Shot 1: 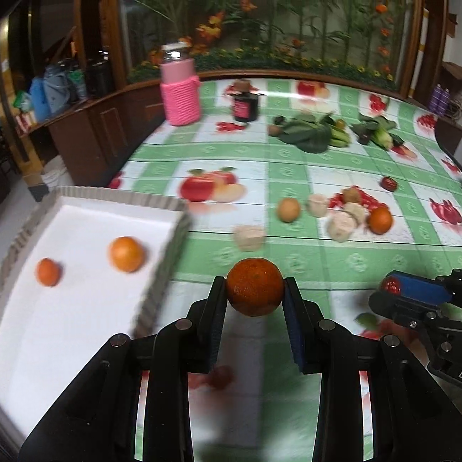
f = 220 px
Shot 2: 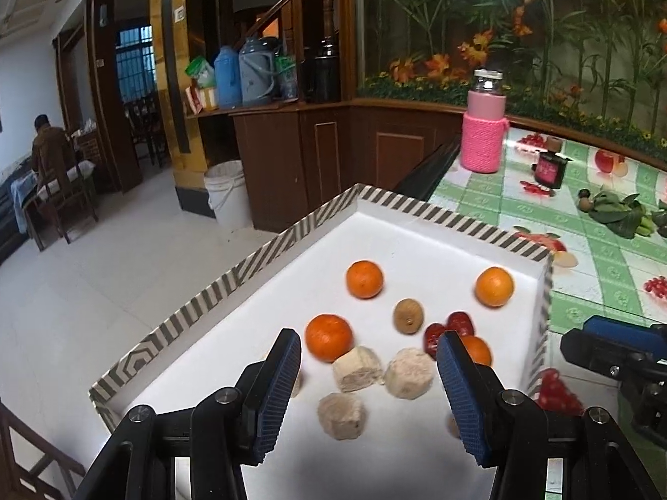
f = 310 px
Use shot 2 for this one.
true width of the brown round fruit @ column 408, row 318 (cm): 2
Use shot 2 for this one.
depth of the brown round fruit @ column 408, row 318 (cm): 22
